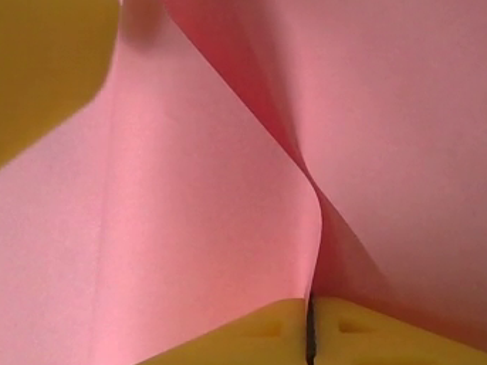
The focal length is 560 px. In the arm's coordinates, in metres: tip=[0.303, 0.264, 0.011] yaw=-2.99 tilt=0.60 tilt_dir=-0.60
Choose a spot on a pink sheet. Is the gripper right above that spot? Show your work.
Pink sheet: pixel (474, 6)
Going straight down, the gripper lands at: (313, 322)
Gap right in the picture ≈ 0.027 m
Gap up in the picture ≈ 0.051 m
Picture right, in the arm's axes = (cos(yaw), sin(yaw)) = (cos(-2.99), sin(-2.99)) = (-0.989, -0.151)
Picture up, in the arm's axes = (-sin(yaw), cos(yaw)) = (0.151, -0.989)
Move = gap right × picture right + gap up × picture up = 0.027 × (-0.989, -0.151) + 0.051 × (0.151, -0.989) = (-0.019, -0.055) m
Goal = tip + move = (0.303, 0.264) + (-0.019, -0.055) = (0.284, 0.209) m
Distance to move = √((-0.019)² + (-0.055)²) = 0.058 m
Lined up (within 0.02 m)? 0.058 ≥ 0.02, so no
